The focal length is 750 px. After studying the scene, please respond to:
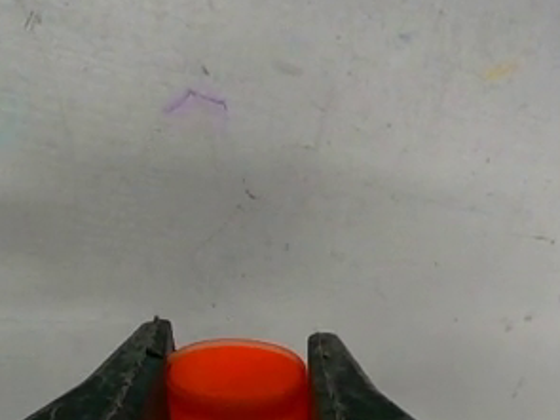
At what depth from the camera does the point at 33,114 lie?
260 millimetres

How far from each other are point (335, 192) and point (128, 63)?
114 millimetres

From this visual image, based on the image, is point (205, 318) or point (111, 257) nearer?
point (111, 257)

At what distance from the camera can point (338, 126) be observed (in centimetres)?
33.0

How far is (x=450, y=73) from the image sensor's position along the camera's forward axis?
0.353m

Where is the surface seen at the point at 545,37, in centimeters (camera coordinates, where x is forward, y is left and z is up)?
(37.8, -13.2, 8.5)

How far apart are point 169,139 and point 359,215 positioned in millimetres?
106

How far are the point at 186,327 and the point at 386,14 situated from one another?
159 millimetres

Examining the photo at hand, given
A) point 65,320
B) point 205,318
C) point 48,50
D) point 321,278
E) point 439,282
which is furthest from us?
point 439,282

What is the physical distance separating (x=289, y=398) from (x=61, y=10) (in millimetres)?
173

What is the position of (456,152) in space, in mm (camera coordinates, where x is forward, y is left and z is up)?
(372, -87, 28)

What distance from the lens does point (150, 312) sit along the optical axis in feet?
1.020

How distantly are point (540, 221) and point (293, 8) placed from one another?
207 millimetres

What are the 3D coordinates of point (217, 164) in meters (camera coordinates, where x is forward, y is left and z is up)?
(0.304, 0.025, 0.018)

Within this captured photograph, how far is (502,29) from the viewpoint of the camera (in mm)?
361

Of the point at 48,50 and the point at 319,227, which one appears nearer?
the point at 48,50

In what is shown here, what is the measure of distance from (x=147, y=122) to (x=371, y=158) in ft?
0.365

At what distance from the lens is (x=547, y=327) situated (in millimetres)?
463

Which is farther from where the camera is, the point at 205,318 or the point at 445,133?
the point at 445,133

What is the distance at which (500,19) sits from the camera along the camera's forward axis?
1.173ft

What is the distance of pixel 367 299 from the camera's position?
373mm

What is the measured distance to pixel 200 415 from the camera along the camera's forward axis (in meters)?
0.134

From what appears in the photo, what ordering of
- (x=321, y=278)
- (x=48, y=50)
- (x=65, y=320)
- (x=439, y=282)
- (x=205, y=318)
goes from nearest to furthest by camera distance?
(x=48, y=50)
(x=65, y=320)
(x=205, y=318)
(x=321, y=278)
(x=439, y=282)
